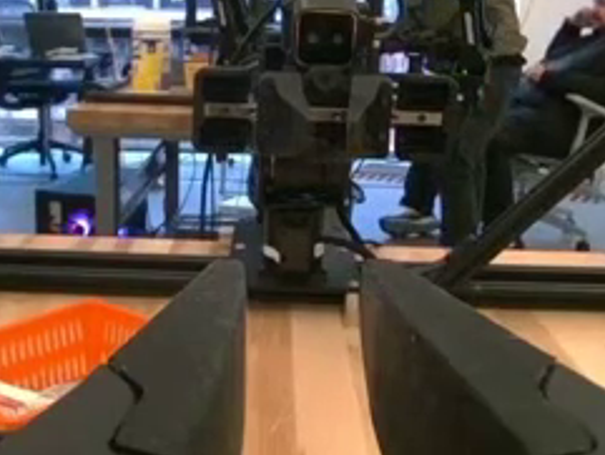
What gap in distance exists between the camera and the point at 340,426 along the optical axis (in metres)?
0.56

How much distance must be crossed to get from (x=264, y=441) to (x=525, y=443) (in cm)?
49.4

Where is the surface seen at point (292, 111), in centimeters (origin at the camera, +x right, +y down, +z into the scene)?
(-0.8, -8.4, 58.4)

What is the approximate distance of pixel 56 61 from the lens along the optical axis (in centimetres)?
396.0

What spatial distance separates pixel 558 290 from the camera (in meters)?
0.80

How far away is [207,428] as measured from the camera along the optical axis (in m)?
0.07

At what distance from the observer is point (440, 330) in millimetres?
85

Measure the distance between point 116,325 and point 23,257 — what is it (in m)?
0.28

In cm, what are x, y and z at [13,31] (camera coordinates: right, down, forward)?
(-162.2, -109.7, 437.2)

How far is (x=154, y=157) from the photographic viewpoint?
10.388ft

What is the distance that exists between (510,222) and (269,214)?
22.4cm

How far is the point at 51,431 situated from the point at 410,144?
57.1 cm

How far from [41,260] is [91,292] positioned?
88 millimetres

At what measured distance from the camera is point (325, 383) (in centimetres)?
62.2

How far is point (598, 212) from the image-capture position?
4.15m

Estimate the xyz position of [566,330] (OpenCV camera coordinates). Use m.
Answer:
(0.229, 0.089, 0.745)

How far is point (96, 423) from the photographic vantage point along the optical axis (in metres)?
0.06
